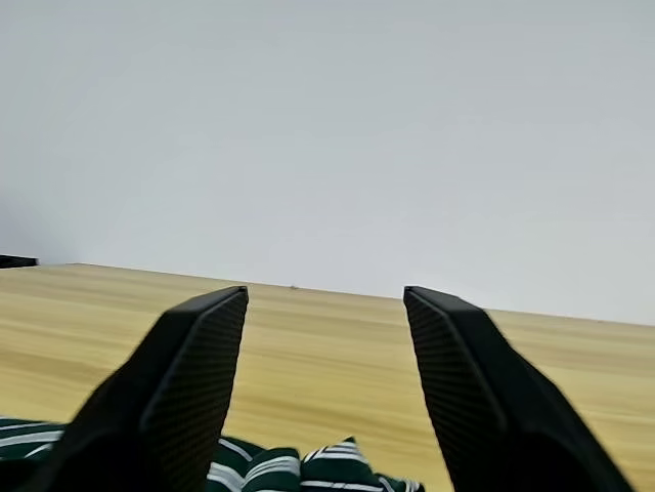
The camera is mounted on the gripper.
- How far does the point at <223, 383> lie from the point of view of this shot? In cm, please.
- 8.5 cm.
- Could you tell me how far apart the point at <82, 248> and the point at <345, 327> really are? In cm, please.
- 87.4 cm.
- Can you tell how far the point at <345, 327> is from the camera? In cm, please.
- 54.5 cm.
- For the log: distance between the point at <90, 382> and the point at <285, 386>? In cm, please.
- 20.4 cm.
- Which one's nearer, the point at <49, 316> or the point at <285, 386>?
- The point at <285, 386>.
